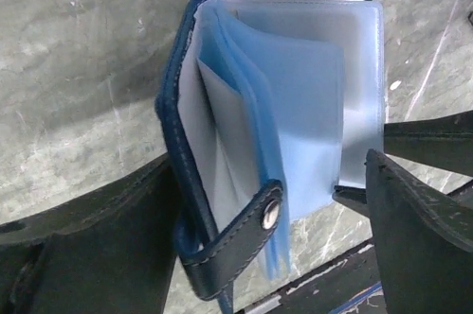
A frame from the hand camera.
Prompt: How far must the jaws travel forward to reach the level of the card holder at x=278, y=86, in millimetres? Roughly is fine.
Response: 14 millimetres.

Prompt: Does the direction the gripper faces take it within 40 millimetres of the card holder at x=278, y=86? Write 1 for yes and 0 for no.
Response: 1

